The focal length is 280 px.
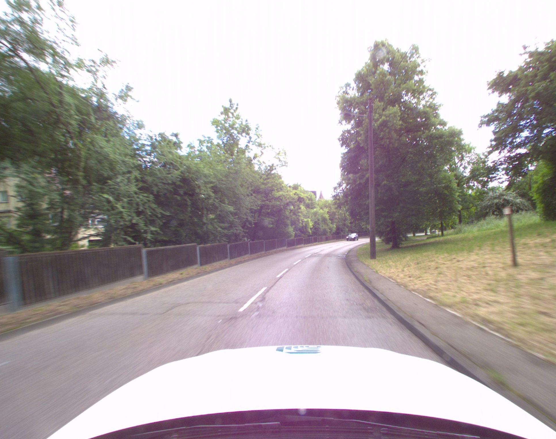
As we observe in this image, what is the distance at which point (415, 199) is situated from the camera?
70.8 ft

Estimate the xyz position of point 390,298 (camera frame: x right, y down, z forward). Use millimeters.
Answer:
(2737, 1906, 6466)

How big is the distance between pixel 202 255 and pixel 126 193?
5.53m

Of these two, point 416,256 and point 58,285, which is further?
point 416,256

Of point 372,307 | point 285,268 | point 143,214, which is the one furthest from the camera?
point 143,214

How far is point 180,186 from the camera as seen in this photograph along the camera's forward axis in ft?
70.0

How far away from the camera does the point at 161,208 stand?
55.6 feet

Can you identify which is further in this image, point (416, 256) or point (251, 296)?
point (416, 256)

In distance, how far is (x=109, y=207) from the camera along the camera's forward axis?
16076 mm

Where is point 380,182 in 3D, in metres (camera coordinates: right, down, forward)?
(8.34, -2.94, 22.24)

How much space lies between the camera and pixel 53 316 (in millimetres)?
5508

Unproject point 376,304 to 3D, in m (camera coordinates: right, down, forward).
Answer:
(2.34, 2.00, 6.28)

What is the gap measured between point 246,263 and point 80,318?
41.2ft

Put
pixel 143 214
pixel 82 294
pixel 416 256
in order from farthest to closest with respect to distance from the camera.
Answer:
pixel 143 214 > pixel 416 256 > pixel 82 294

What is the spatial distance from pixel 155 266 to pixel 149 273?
0.38 meters

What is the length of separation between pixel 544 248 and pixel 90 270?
13338mm

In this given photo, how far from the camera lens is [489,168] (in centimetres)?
2026

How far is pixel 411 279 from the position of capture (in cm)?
848

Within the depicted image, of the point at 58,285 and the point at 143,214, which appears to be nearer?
the point at 58,285

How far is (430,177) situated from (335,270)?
12442 millimetres

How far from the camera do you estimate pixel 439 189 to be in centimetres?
2038

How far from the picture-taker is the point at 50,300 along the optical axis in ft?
19.9

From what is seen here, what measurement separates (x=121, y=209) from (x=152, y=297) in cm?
1076
